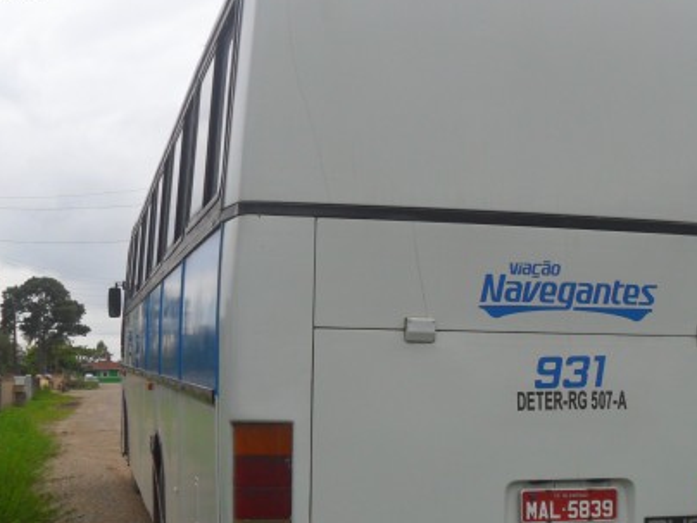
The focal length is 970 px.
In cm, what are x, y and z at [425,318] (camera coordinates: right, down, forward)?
(29, 22, 366)

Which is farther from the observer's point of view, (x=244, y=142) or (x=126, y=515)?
(x=126, y=515)

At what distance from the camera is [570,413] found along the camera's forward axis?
3.80m

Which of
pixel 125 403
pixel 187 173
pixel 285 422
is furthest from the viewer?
pixel 125 403

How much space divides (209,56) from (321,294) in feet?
6.38

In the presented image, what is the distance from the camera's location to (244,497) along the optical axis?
3475 mm

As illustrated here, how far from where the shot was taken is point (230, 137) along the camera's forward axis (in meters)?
3.80

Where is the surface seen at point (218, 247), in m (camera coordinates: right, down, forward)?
(-0.52, -0.05, 3.85)

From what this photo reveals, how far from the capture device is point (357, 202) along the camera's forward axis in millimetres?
3645

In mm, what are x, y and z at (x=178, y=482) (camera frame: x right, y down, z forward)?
(-960, 1247, 5431)

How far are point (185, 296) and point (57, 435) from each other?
60.2ft

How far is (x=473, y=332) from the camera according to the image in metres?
3.72

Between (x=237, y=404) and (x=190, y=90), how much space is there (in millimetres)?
2940

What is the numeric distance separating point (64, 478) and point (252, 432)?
11.1 metres

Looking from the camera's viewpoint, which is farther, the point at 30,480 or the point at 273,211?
the point at 30,480

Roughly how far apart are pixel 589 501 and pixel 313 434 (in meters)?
1.15

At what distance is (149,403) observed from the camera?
7.77 m

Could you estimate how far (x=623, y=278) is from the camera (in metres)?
3.90

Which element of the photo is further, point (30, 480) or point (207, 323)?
point (30, 480)

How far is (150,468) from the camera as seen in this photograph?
754cm

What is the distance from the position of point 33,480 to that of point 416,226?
33.5 ft

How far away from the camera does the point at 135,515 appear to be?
1043cm

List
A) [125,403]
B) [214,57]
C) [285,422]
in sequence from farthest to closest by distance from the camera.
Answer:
[125,403], [214,57], [285,422]
